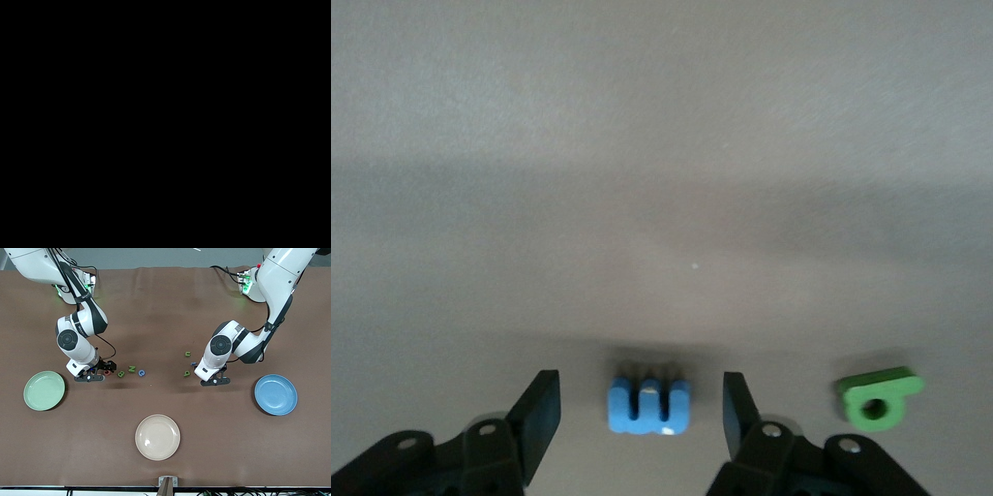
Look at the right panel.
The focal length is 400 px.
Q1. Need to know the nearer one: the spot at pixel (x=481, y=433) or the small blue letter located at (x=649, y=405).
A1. the spot at pixel (x=481, y=433)

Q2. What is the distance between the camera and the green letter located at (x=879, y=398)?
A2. ~172 mm

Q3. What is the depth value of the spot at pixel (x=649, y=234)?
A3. ~169 mm

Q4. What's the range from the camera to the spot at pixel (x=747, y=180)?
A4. ~162 mm

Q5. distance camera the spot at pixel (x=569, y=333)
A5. ~181 mm

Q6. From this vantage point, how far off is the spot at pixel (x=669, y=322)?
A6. ~178 mm

